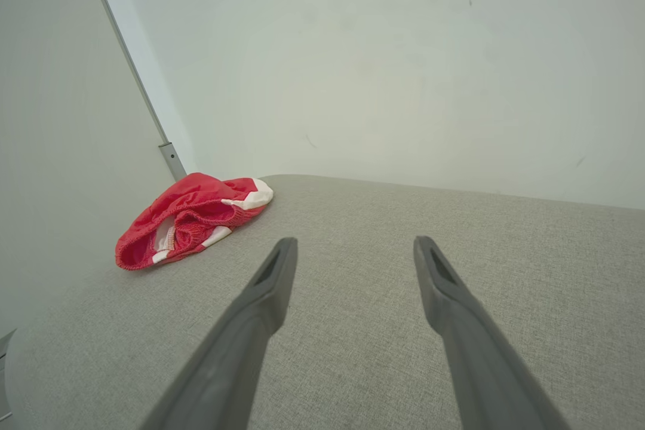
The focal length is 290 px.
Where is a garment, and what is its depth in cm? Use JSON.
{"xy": [189, 218], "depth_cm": 36.8}
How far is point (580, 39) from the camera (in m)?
0.39
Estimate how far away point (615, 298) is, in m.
0.20
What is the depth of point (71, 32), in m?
0.75
